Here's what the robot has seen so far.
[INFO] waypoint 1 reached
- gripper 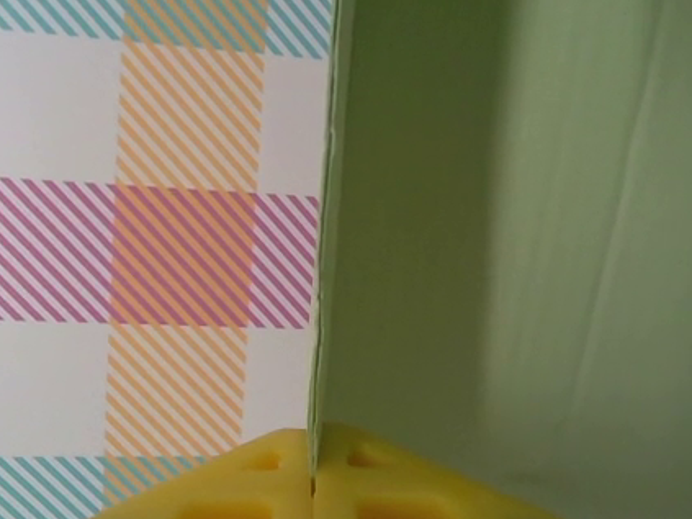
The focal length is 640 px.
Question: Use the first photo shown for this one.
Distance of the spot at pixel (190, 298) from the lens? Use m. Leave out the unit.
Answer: 0.408

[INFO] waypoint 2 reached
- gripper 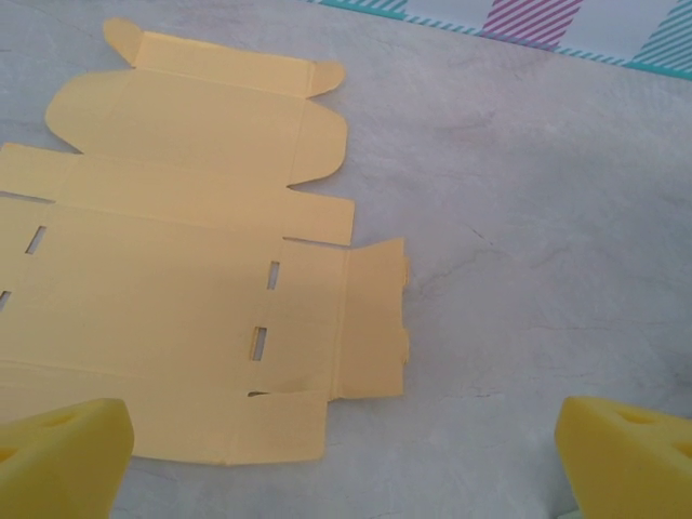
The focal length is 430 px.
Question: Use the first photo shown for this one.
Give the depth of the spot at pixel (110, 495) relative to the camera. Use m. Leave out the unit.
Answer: 0.415

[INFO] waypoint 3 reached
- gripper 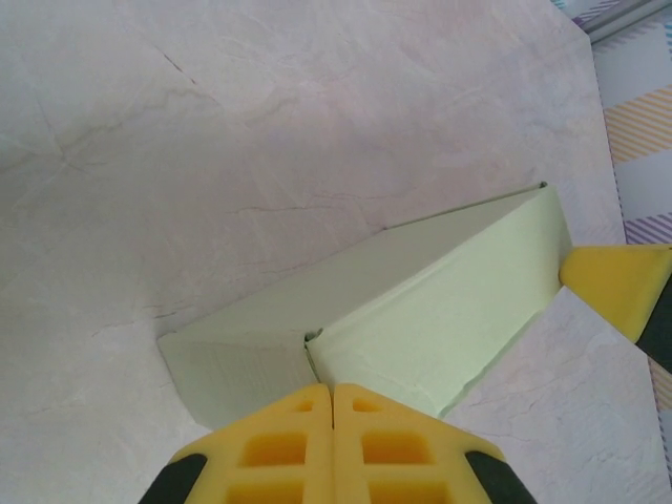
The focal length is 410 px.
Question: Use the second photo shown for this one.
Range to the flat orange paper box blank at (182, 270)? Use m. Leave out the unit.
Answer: 0.259

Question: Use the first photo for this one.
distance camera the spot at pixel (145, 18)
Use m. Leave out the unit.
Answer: 0.377

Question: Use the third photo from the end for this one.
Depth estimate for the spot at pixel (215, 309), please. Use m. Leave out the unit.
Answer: 0.412

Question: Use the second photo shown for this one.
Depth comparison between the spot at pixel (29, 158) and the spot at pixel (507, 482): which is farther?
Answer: spot at pixel (29, 158)

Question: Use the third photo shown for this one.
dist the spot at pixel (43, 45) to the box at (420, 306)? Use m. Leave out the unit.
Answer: 0.172

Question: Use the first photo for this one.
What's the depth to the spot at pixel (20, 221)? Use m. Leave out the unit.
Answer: 0.379

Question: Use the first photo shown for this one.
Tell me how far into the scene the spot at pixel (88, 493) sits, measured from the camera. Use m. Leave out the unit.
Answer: 0.412

